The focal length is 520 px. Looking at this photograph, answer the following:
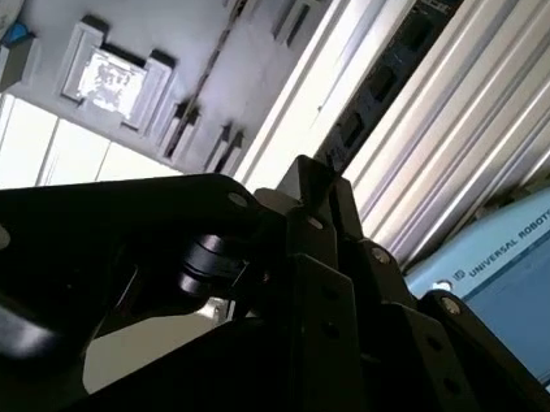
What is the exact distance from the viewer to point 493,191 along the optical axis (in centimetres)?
41.1

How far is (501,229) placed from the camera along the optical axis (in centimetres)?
38.5

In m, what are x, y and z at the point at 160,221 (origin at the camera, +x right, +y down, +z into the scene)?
(-0.020, 0.003, 0.092)

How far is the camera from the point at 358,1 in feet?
1.111

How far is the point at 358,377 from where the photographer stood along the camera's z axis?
7.3 centimetres

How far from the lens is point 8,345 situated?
0.068m

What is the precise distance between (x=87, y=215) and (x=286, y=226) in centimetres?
4.2

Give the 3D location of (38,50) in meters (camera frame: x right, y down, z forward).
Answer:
(-0.156, -0.103, 0.346)

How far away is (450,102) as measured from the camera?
0.373 metres

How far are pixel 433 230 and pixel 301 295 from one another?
367 millimetres

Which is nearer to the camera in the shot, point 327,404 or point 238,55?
point 327,404

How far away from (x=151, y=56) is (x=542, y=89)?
281 millimetres

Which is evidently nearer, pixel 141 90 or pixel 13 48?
pixel 13 48

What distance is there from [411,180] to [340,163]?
26.9cm

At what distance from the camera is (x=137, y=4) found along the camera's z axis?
33.4cm

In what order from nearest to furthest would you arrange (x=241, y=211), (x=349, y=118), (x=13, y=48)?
1. (x=241, y=211)
2. (x=349, y=118)
3. (x=13, y=48)

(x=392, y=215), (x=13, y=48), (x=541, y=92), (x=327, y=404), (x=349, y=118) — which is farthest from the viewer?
(x=392, y=215)

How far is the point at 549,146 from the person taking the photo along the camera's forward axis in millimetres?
392

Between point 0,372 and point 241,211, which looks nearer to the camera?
point 0,372

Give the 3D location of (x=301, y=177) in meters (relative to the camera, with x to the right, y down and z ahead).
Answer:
(0.007, -0.008, 0.142)

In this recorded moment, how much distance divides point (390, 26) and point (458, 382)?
12.21 inches

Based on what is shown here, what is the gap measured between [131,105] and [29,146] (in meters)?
0.092

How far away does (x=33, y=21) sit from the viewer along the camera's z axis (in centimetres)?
33.7
